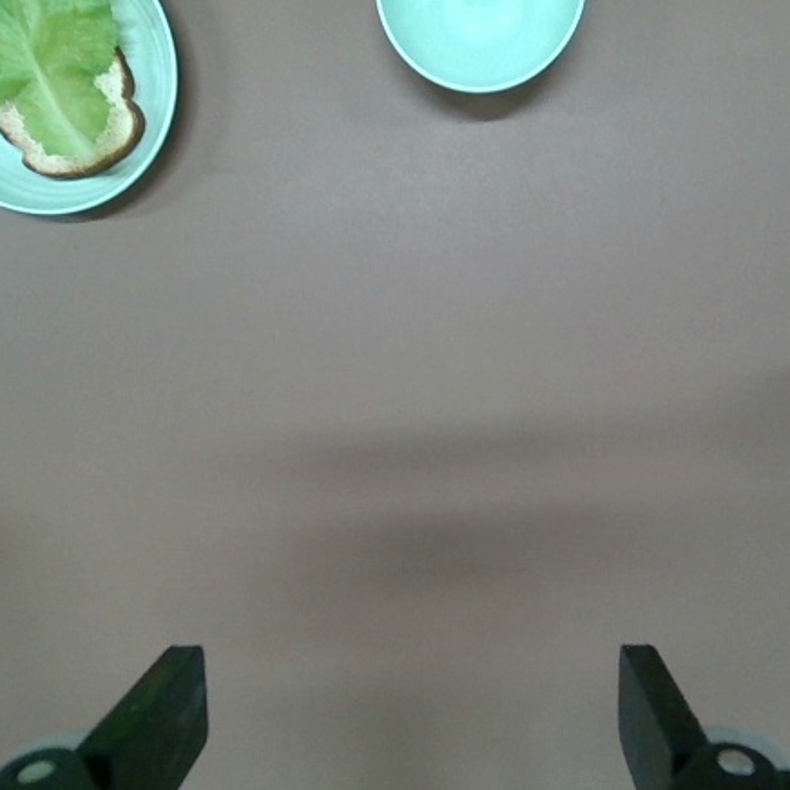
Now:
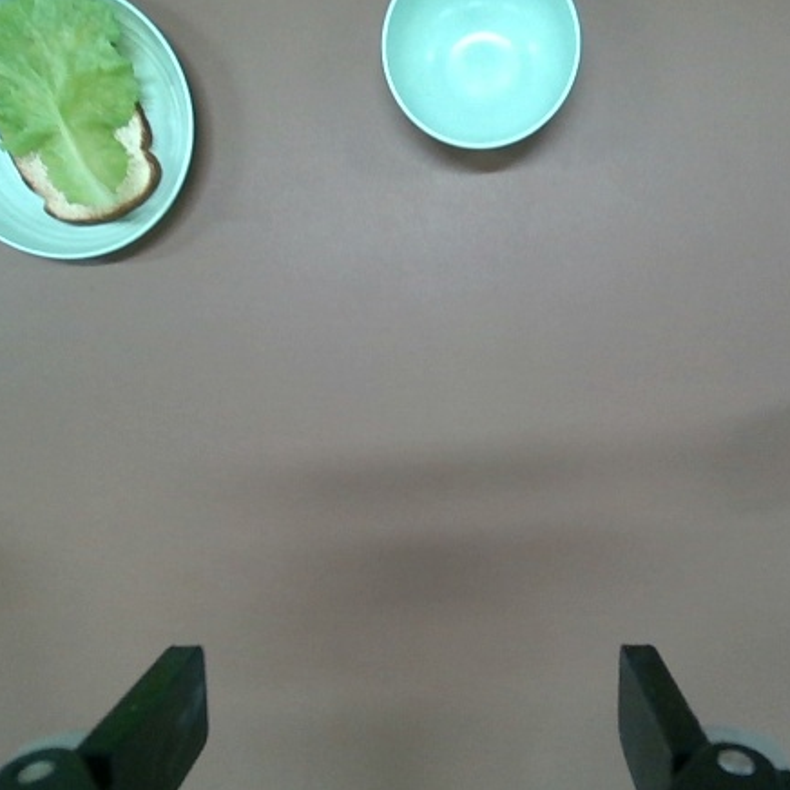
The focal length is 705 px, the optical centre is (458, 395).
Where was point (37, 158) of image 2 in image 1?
[13, 107]
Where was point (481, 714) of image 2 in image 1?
[483, 684]
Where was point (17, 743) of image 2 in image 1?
[13, 713]
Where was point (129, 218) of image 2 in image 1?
[112, 171]
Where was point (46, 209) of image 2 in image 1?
[24, 162]
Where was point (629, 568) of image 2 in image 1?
[636, 534]
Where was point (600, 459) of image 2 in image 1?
[606, 422]
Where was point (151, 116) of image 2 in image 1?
[132, 62]
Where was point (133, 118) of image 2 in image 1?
[113, 64]
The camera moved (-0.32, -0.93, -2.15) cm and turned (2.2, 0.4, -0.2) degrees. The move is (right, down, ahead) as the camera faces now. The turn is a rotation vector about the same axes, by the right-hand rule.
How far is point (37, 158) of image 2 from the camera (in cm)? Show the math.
Same point in image 1: (13, 107)
Lens distortion: small
Corrected for the turn = (13, 107) rotated by (-2.2, -0.4, 0.2) degrees = (14, 135)
Parallax in x = 14 - 37 = -23 px
Pixels from centre = 14 - 458 = -444 px
Depth = (focal length · move right - pixels from centre · move ahead) / parallax = (705 · (-0.32) - (-444) · (-2.15)) / (-23) = (-225.6 - 954.6) / (-23) = -1180.2 / (-23) = 51.3 cm
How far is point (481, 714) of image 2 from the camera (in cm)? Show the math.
Same point in image 1: (483, 684)
Lens distortion: small
Corrected for the turn = (483, 684) rotated by (-2.2, -0.4, 0.2) degrees = (477, 716)
Parallax in x = 477 - 481 = -4 px, too small to triangulate
Depth by eye ≈ 59.4 cm
